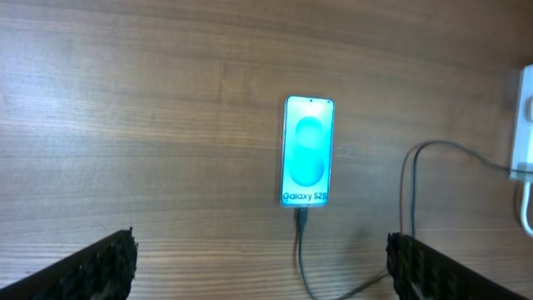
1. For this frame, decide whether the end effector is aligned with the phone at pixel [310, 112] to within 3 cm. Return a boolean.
false
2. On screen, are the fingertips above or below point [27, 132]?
below
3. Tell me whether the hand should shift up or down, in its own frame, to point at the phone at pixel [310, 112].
down
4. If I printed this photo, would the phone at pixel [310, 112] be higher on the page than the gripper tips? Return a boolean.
true
